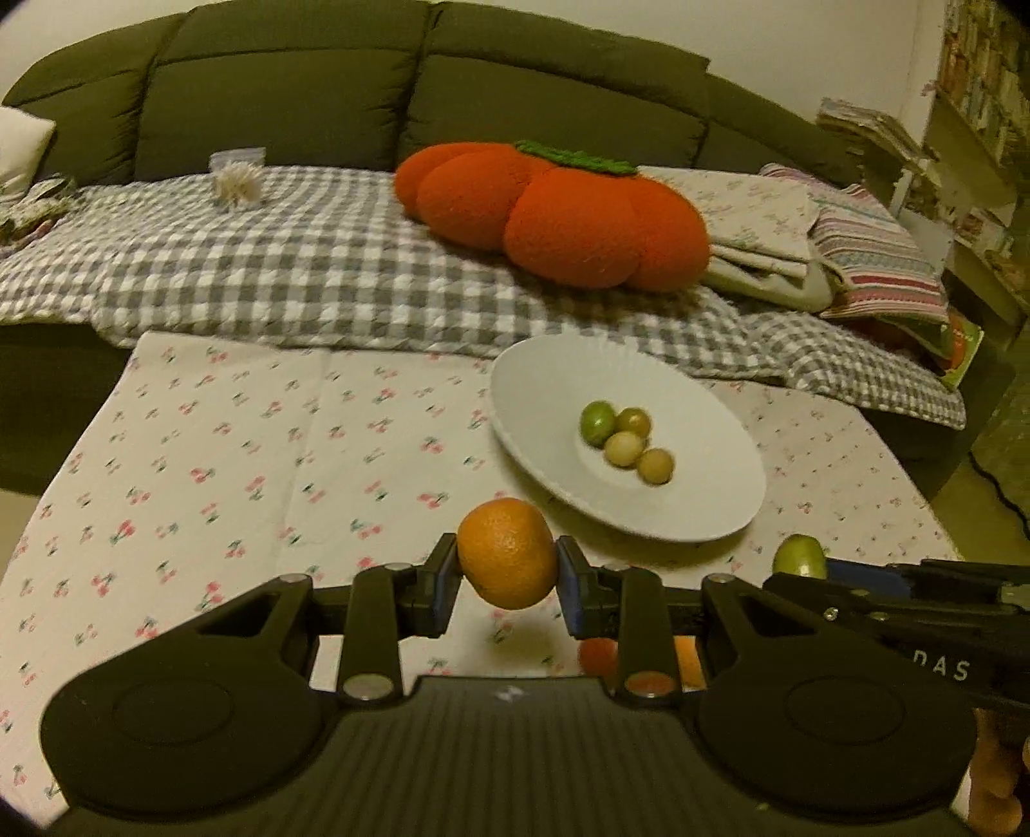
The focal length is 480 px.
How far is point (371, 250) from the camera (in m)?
0.407
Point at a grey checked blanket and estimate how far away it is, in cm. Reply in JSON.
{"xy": [327, 266], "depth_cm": 38.5}
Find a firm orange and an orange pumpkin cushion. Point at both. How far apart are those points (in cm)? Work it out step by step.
Firm orange: pixel (506, 545), depth ≈ 13.4 cm
Orange pumpkin cushion: pixel (577, 228), depth ≈ 38.9 cm
Gap in the image plane ≈ 21.9 cm
Depth gap = 38.9 − 13.4 = 25.5 cm
Straight-line distance = √(gap in the image plane² + depth gap²) = √(21.9² + 25.5²) = 33.6 cm
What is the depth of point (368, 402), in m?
0.349
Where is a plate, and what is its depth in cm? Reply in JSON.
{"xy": [545, 379], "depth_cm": 35.9}
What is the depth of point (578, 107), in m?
0.755
